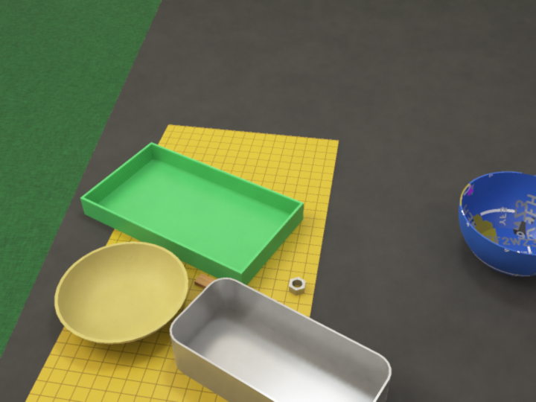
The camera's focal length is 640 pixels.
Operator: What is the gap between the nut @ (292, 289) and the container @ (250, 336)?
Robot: 1.9 inches.
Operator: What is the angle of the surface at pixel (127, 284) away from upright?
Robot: 90 degrees.
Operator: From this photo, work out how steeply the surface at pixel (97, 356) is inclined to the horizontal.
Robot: 0 degrees.
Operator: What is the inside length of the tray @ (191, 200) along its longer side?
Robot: 8.6 inches.
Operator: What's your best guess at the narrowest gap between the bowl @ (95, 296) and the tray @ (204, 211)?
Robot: 0.6 inches.
